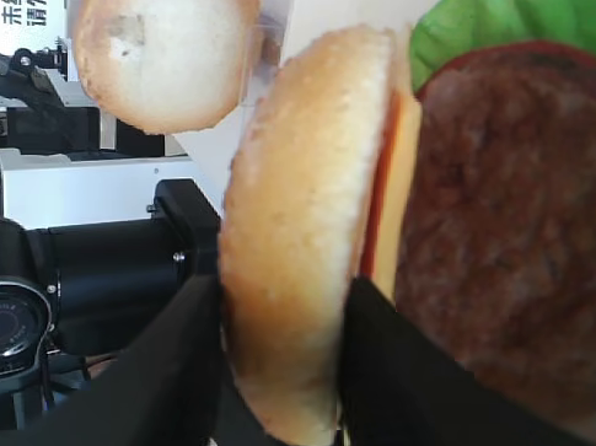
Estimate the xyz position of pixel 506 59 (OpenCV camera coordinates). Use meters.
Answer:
(0.049, -0.038, 0.141)

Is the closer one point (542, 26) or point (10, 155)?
point (542, 26)

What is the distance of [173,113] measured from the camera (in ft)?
1.006

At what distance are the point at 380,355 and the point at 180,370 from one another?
2.9cm

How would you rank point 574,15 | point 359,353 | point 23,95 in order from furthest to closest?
point 23,95 → point 574,15 → point 359,353

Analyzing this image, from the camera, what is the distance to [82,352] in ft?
1.441

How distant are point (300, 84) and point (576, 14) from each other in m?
0.083

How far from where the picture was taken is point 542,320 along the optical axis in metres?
0.139

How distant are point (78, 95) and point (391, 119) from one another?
1.230 meters

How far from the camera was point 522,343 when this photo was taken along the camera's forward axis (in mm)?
144

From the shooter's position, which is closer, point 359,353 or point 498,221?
point 359,353

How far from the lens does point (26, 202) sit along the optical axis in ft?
2.895

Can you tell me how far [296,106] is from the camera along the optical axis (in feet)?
0.343

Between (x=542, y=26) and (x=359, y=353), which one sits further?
(x=542, y=26)

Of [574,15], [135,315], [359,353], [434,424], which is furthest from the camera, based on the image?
[135,315]

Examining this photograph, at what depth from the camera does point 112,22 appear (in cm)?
27.4

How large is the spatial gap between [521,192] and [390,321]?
2.17 inches

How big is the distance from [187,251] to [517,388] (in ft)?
1.063

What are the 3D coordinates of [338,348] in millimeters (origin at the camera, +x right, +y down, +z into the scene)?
(7, 22, 109)

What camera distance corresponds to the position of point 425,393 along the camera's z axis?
0.078 meters

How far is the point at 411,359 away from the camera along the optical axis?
3.45 inches

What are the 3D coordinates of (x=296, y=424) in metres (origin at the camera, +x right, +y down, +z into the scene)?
(0.000, 0.038, 0.117)

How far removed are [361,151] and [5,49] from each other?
10.170 feet
